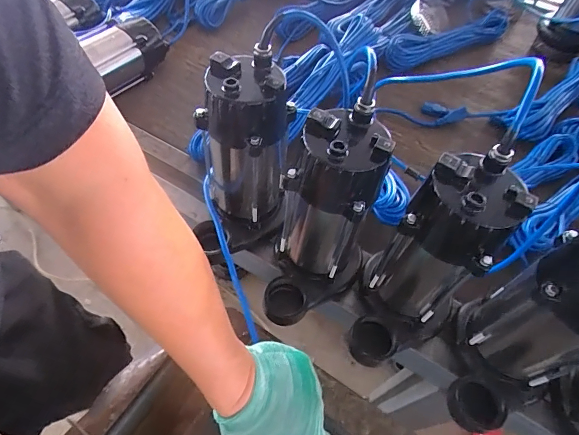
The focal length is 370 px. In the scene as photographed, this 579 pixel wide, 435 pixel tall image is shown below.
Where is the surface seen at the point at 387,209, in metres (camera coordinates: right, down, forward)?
(0.138, -0.011, 0.526)

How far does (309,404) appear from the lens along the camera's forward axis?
0.36 m

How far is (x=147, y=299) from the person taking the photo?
0.26 metres

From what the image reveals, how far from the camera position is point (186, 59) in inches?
30.71

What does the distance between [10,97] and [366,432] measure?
1.461 ft

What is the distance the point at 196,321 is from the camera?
0.29m

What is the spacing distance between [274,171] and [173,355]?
10.91 inches

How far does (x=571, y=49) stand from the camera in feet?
2.73

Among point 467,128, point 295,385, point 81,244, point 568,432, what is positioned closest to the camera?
point 81,244

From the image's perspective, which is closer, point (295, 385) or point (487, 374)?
point (295, 385)

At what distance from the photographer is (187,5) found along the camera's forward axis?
797 millimetres

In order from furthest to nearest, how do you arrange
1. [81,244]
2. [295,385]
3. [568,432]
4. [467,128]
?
[467,128], [568,432], [295,385], [81,244]

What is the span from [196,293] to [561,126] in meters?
0.71

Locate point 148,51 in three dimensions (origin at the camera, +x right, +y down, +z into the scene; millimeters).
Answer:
(-271, -318, 717)

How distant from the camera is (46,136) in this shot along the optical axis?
183mm

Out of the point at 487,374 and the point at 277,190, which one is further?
the point at 277,190

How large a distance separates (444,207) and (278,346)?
0.22 m

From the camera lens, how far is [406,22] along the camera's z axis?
2.750 feet

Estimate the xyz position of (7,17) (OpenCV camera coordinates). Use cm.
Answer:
(-12.2, -8.6, 16.2)

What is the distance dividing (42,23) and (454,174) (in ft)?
1.00

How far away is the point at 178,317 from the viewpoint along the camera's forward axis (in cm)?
27.7

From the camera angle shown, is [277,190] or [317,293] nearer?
[317,293]

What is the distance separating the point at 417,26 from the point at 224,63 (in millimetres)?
643
